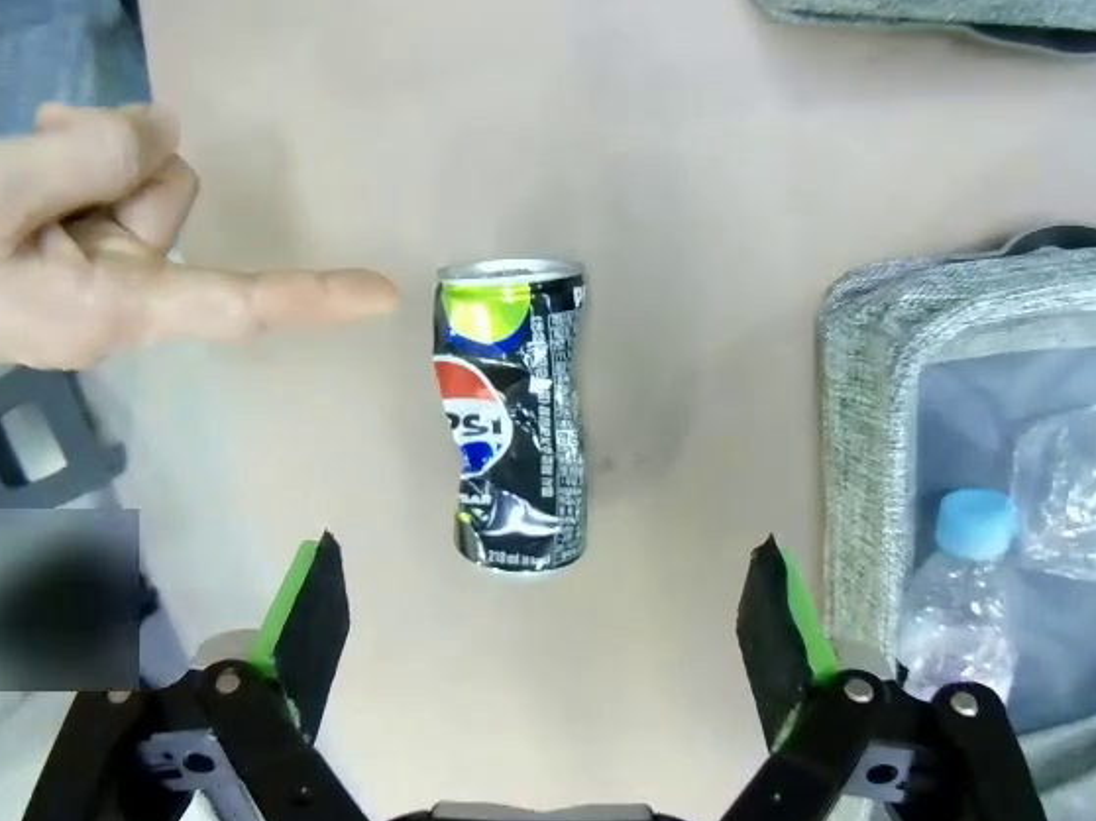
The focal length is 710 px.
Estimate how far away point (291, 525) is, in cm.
32.4
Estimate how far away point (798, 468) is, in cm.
28.8
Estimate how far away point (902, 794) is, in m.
0.088
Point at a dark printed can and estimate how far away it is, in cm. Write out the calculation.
Position in the image: (513, 417)
Endpoints: (509, 260), (509, 572)
Span in pixels = 572 - 260 = 312 px
Actual span: about 12.1 cm
Distance = focal length * actual span / span in pixels = 710 * 12.1 / 312 = 27.5 cm
